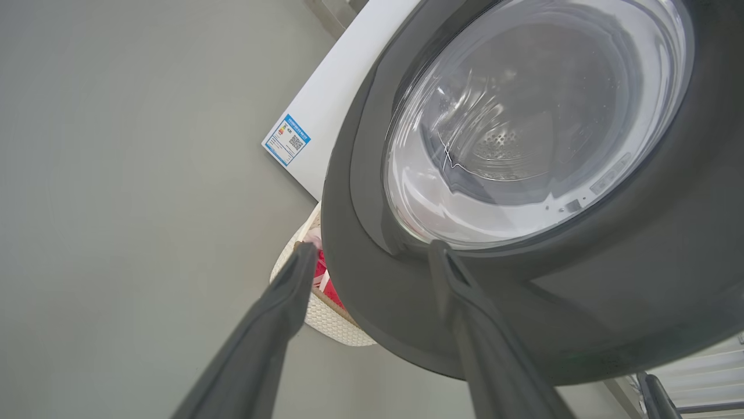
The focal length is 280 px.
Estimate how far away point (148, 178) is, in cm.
49.0
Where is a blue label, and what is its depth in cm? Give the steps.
Location: (286, 139)
Opposite edges: (275, 130), (299, 152)
Size in pixels = √((299 − 275)² + (152 − 130)²) = 33 px
Actual size ≈ 7.4 cm
Distance from the camera = focal length × actual size / size in pixels = 280 × 7.4 / 33 = 62.8 cm
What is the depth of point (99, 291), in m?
0.377
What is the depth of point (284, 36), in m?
0.983
